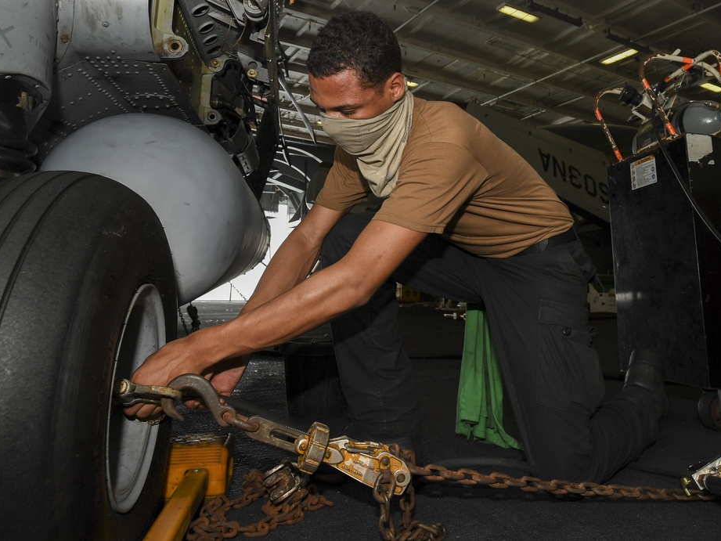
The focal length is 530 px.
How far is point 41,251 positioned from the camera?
2.48 feet

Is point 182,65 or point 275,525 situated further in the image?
point 182,65

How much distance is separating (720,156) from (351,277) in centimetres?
167

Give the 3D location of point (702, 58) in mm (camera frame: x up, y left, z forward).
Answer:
(891, -1438, 2184)

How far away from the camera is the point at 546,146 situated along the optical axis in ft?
18.6

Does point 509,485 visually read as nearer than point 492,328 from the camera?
Yes

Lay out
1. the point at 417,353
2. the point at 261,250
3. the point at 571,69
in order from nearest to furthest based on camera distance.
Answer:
the point at 261,250 → the point at 417,353 → the point at 571,69

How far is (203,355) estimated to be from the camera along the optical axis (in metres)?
1.00

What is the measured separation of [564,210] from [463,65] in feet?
32.6

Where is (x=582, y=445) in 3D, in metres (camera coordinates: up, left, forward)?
(-0.46, -0.58, 1.36)

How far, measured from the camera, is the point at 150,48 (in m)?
1.42

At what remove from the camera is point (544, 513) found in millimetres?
1247

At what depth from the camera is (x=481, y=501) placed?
1.30m

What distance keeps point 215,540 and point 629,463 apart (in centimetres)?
121

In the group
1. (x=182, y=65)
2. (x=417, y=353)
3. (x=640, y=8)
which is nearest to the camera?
(x=182, y=65)

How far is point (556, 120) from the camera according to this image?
13.1 metres

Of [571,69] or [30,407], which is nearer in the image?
[30,407]

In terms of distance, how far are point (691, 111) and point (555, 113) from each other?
11.4 metres

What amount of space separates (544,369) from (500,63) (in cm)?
1016

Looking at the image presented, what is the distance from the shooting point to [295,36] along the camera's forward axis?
930cm

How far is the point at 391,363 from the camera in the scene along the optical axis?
1503 millimetres

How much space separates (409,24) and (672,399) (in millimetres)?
8027

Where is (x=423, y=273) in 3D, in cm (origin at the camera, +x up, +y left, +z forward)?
(-1, -20, 162)
